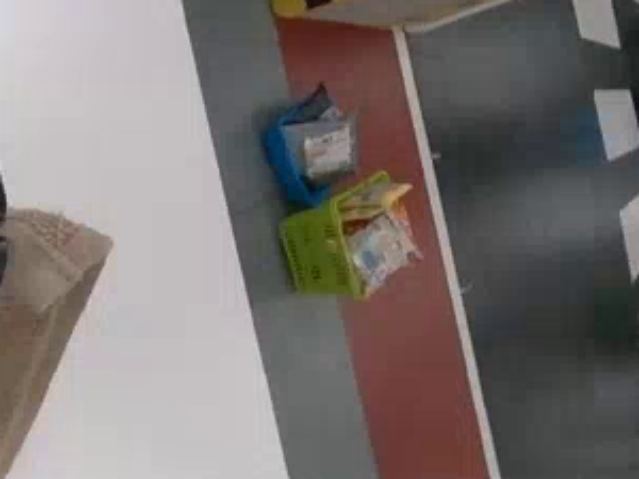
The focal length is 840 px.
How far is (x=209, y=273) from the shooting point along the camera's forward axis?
19.56 inches

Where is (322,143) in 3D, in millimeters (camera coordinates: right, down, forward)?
(7, -243, 2127)

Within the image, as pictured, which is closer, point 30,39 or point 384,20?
point 30,39

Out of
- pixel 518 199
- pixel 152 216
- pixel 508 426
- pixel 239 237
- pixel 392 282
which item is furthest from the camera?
pixel 518 199

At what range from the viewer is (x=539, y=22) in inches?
201.30

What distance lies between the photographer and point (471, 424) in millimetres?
3051

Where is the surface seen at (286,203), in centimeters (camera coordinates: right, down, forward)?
(-8.7, -9.4, 216.4)

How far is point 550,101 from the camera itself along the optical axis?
196.80 inches

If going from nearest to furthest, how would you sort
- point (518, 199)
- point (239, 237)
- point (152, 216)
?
point (152, 216)
point (239, 237)
point (518, 199)

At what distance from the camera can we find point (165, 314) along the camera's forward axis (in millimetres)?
457

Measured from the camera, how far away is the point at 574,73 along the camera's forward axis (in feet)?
18.951

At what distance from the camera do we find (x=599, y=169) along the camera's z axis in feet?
19.505

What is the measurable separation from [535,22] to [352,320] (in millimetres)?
3258

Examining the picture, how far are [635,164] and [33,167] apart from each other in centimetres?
759.3

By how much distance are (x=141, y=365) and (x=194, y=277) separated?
0.068 metres

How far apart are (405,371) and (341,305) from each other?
42.8 centimetres

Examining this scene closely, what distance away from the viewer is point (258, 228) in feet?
6.660

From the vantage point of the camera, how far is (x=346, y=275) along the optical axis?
2.021 meters

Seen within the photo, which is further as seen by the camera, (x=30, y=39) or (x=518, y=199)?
(x=518, y=199)

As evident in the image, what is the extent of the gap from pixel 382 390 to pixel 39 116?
2.160 m

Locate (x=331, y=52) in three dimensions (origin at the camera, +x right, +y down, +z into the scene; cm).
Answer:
(3.4, -57.1, 254.8)

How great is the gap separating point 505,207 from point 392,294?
1.411 m

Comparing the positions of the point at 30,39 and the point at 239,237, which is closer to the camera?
the point at 30,39
